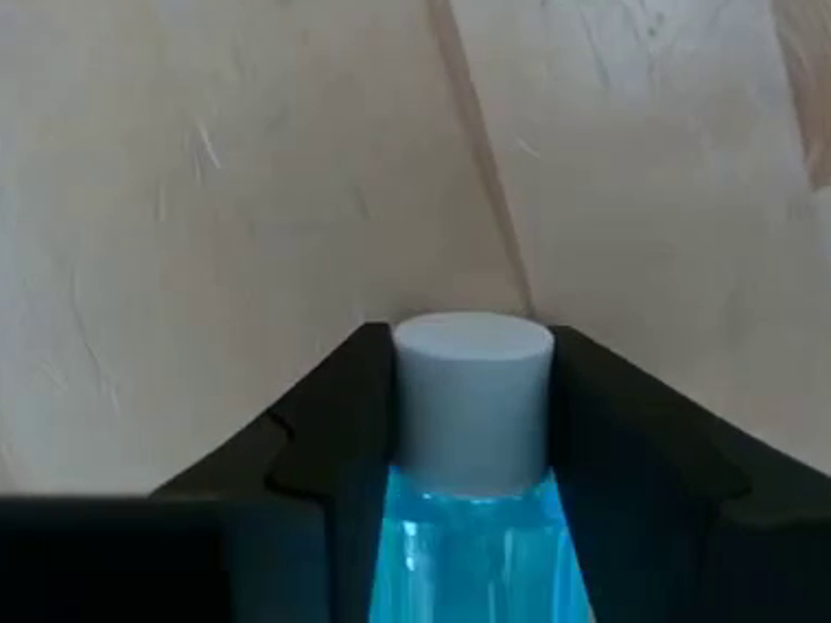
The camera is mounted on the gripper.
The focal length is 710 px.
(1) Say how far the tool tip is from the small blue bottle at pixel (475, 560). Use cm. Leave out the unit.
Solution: 2.9
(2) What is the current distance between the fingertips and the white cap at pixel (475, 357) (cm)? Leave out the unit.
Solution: 1.9
